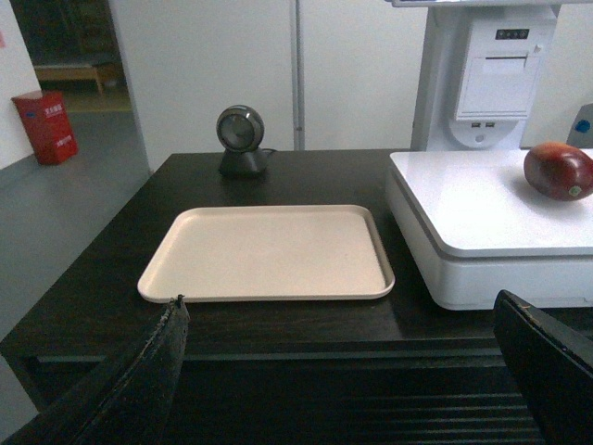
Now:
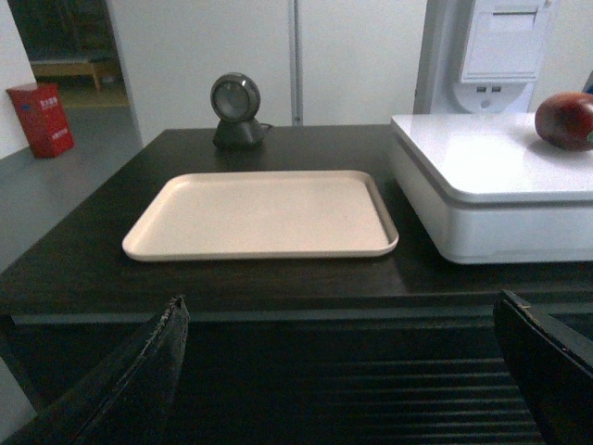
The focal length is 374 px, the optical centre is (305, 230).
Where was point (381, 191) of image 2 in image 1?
[379, 228]
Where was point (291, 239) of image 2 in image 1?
[294, 279]
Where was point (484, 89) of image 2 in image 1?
[478, 124]
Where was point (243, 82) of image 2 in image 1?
[247, 115]
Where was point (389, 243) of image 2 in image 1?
[386, 286]
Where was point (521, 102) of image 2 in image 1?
[513, 136]
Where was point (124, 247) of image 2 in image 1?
[139, 288]
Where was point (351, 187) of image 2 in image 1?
[351, 223]
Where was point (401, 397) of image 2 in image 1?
[397, 428]
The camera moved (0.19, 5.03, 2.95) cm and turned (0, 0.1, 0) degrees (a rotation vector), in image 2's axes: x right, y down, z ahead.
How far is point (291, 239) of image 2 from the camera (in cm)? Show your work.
Match in image 1: (294, 279)
Lens distortion: small
Without the rotation = (294, 279) rotated by (0, -0.1, 0) degrees = (293, 279)
Shift in y = 279 − 239 = 40 px
Pixels from centre = 279 − 230 = 49 px
Depth = (focal length × move down − pixels from centre × move ahead) ÷ shift = (374 × 5.03 − 49 × 2.95) ÷ 40 = (1881.22 − 144.55) ÷ 40 = 1736.67 ÷ 40 = 43.4 cm
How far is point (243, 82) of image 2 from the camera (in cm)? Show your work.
Match in image 1: (247, 115)
Lens distortion: small
Without the rotation = (247, 115) rotated by (0, -0.1, 0) degrees = (246, 115)
Shift in y = 115 − 82 = 33 px
Pixels from centre = 115 − 230 = -115 px
Depth = (focal length × move down − pixels from centre × move ahead) ÷ shift = (374 × 5.03 − (-115) × 2.95) ÷ 33 = (1881.22 − (-339.25)) ÷ 33 = 2220.47 ÷ 33 = 67.3 cm
